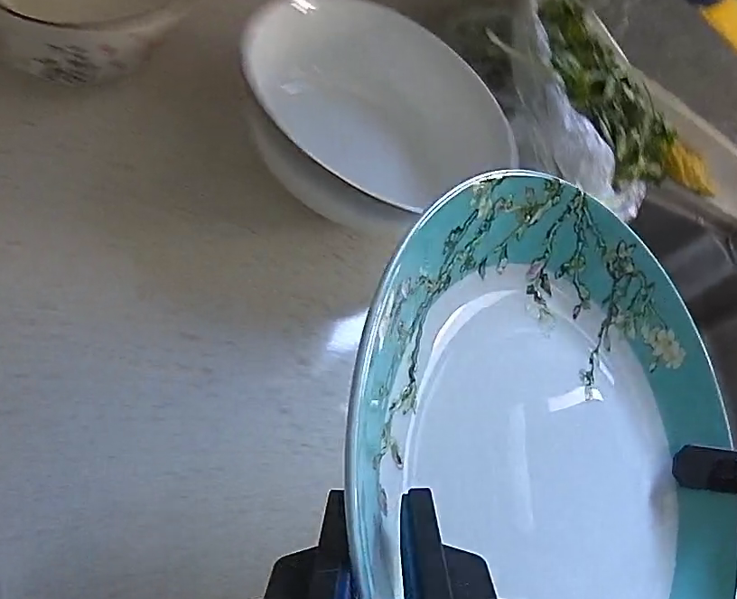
**Question:** Depth of the blue floral plate at <543, 438> from the viewer in cm?
**Answer:** 16.1 cm

**Question:** At what distance from the camera does the round table at <127, 348> appear in cm?
**Answer:** 25.9 cm

**Question:** For this image, determine the depth of the point at <470, 531>. Measure in cm.
**Answer:** 13.3 cm

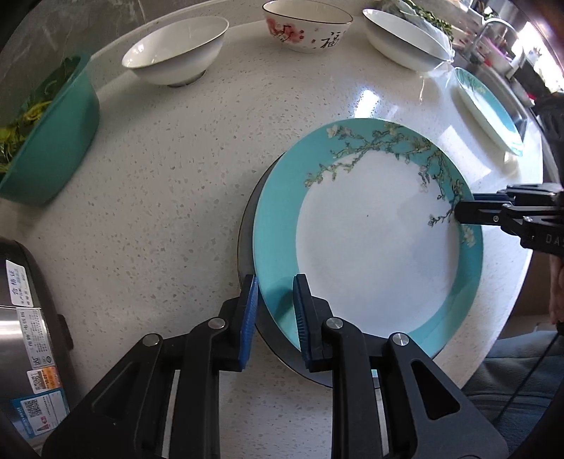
**Question:** Depth of the grey plate at <246, 247> from the viewer in cm?
**Answer:** 14.0 cm

**Question:** At what distance from the camera does the teal blossom plate at <373, 240> appear in cm?
**Answer:** 14.0 cm

**Question:** For this image, determine the depth of the bench at <183, 197>. Measure in cm.
**Answer:** 14.4 cm

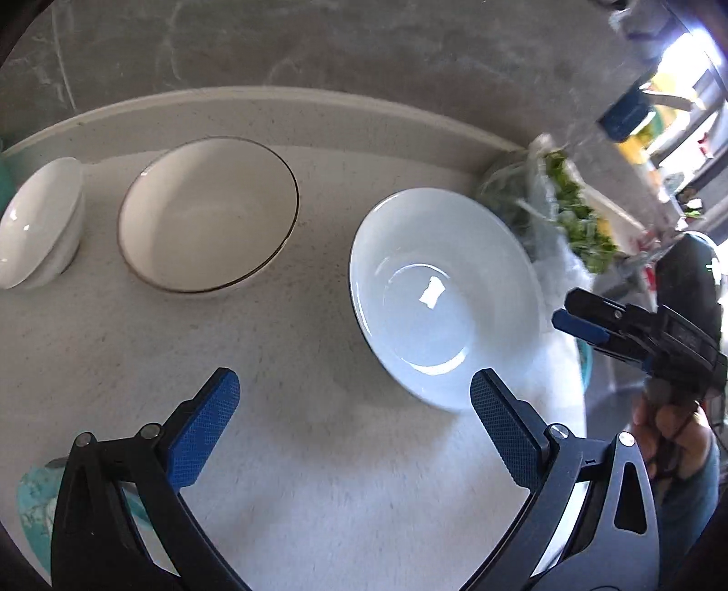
**Question:** Depth of the point at <440, 119> from the viewer in cm?
**Answer:** 28.6 cm

**Question:** At what distance from the camera does the point at <146, 152> appear in cm?
**Answer:** 24.1 cm

**Question:** For this image, determine the depth of the point at <350, 80>. Measure in cm.
**Answer:** 23.4 cm

